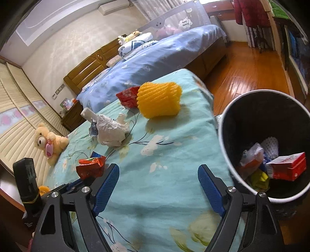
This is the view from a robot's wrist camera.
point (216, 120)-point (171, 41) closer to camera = point (216, 120)
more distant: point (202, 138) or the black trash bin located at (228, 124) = the black trash bin located at (228, 124)
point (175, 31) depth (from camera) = 1440 mm
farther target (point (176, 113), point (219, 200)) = point (176, 113)
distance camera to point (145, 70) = 599 mm
